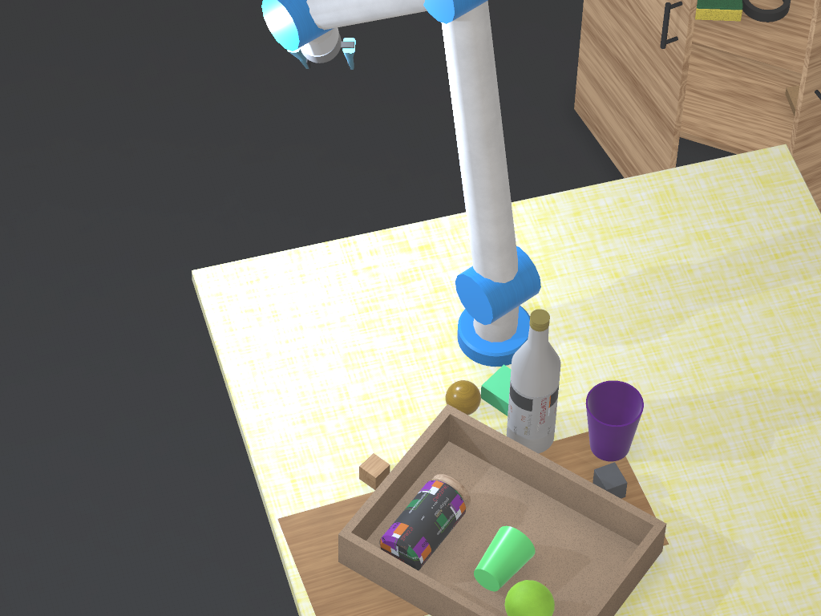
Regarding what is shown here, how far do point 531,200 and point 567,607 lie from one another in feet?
2.69

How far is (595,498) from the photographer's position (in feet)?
14.81

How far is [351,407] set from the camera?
15.406 ft

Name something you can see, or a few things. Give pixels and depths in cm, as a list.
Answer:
- bottle (534, 387): 450.7 cm
- jar (426, 520): 446.6 cm

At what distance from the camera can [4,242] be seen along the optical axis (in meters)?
5.88

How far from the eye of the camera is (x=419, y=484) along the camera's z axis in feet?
15.09

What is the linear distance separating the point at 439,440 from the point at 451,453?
0.04 metres

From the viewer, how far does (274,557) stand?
5415 millimetres

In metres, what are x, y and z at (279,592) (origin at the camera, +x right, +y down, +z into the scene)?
(-0.239, 0.519, 5.367)

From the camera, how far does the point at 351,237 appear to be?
16.133 ft

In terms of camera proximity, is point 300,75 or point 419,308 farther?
point 300,75

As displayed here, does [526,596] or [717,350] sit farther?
[717,350]

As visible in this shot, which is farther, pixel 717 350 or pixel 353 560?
pixel 717 350

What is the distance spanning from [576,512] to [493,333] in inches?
13.32

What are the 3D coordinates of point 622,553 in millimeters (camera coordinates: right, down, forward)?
(327, 377, 4524)

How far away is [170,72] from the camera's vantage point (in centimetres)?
617.6

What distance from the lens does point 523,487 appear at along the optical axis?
459.9cm

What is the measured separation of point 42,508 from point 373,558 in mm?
1213
